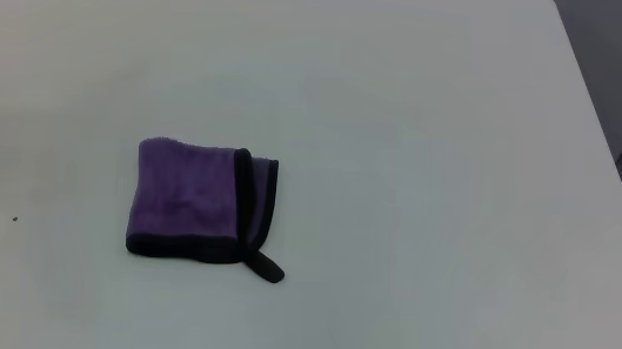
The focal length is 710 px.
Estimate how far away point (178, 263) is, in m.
0.567
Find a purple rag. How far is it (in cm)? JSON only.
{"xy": [202, 207], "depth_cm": 57.9}
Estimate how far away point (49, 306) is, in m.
0.543
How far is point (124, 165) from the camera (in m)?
0.620
